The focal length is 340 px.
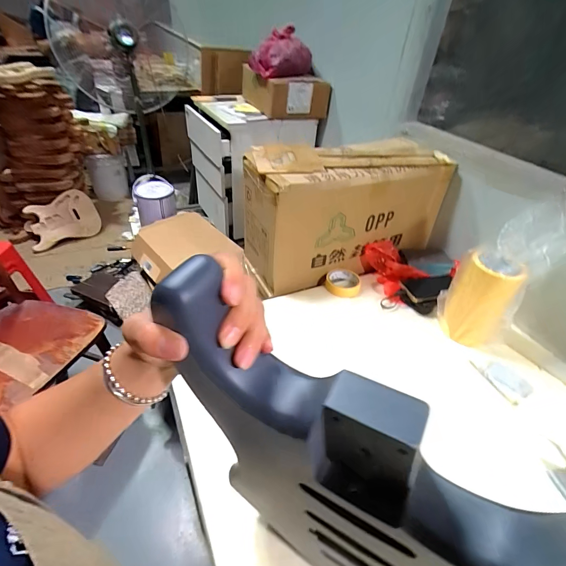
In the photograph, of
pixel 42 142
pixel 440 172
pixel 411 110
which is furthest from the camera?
pixel 42 142

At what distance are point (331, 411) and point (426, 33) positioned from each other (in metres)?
1.032

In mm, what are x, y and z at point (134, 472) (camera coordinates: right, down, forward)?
(-533, 683, 1225)

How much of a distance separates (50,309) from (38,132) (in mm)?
1679

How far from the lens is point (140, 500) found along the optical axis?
115.6 cm

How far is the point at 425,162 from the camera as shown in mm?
826

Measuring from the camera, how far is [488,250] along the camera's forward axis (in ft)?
2.168

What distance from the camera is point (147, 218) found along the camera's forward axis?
61.26 inches

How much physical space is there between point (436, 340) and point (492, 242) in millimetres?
239

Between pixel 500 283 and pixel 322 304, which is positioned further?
pixel 322 304

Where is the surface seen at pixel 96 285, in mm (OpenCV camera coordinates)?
(-984, 12, 1798)

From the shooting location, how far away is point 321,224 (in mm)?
785

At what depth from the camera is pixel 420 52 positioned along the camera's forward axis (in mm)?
926

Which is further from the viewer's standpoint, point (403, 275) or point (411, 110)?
point (411, 110)

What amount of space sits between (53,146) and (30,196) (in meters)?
0.378

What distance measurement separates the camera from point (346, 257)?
884mm

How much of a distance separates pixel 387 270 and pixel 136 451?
1.123 metres

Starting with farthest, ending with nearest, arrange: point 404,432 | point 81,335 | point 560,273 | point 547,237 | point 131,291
1. point 131,291
2. point 81,335
3. point 560,273
4. point 547,237
5. point 404,432

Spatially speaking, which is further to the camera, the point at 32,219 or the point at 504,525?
the point at 32,219

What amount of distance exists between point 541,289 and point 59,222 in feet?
8.759

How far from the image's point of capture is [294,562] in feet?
1.468

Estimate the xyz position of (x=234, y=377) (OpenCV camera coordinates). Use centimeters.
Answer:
(-3.1, 6.0, 21.5)

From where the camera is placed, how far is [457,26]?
89.6 centimetres
